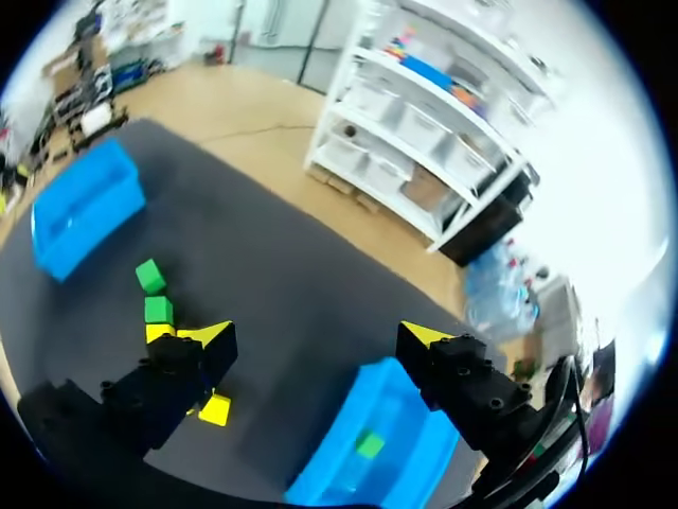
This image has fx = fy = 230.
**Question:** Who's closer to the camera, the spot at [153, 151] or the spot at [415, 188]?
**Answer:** spot at [153, 151]

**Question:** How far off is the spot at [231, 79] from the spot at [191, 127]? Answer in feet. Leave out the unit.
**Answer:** 4.8

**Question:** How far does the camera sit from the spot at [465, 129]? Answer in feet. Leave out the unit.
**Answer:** 3.9

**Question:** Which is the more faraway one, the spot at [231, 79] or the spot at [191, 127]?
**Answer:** spot at [231, 79]

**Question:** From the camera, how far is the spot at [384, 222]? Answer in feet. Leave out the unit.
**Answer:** 5.0

